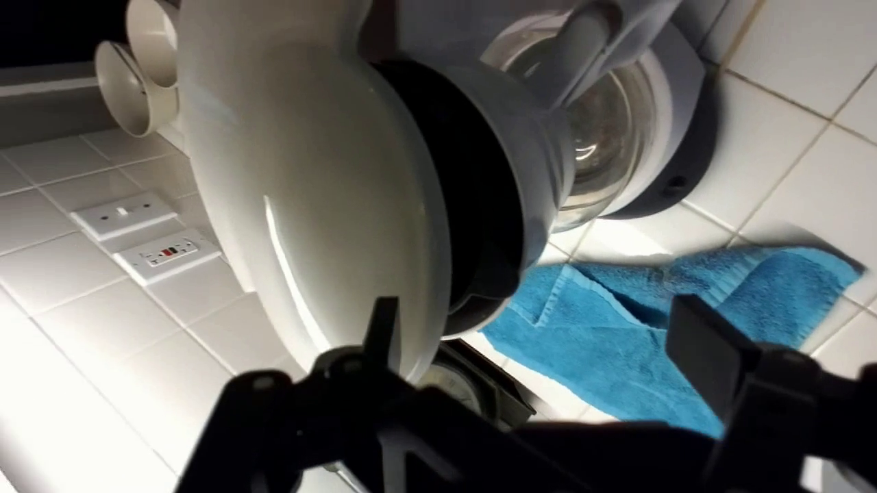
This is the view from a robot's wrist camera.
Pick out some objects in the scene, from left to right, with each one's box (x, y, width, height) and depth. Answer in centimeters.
white electrical outlet: [71, 192, 106, 49], 71.3 cm
white mug: [95, 41, 83, 96], 83.4 cm
white electrical outlet: [113, 229, 108, 57], 68.5 cm
white mug: [126, 0, 52, 88], 73.5 cm
blue towel: [483, 247, 378, 189], 54.7 cm

